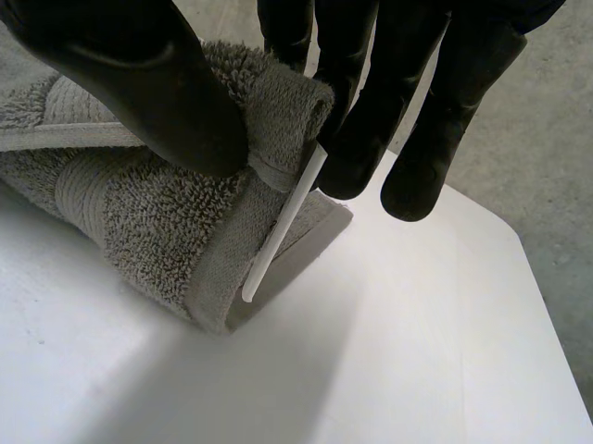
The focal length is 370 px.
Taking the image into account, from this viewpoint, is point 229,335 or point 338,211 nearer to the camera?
point 229,335

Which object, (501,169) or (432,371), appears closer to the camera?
(432,371)

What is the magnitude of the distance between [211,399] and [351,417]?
0.080 meters

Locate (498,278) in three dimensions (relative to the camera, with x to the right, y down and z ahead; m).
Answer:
(0.247, 0.072, 0.434)

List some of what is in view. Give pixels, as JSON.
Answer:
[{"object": "white tag", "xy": [279, 232]}, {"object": "folded towel", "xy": [140, 213]}]

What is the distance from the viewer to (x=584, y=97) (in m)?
0.536

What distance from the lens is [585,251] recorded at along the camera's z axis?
2.033 feet

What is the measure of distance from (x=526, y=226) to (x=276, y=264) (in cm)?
55.7

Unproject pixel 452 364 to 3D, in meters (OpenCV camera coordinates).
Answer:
(0.120, 0.110, 0.272)

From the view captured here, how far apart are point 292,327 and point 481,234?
1.327 feet

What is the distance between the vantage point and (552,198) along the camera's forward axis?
0.605m

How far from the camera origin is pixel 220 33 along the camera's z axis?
2.257 feet

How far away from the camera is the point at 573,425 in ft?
0.932

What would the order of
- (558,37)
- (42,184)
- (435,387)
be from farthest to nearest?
(558,37), (435,387), (42,184)

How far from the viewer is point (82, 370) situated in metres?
0.163

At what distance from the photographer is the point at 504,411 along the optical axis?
25.8 centimetres

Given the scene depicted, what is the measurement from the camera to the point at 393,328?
10.81 inches

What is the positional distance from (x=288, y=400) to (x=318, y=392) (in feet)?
0.067
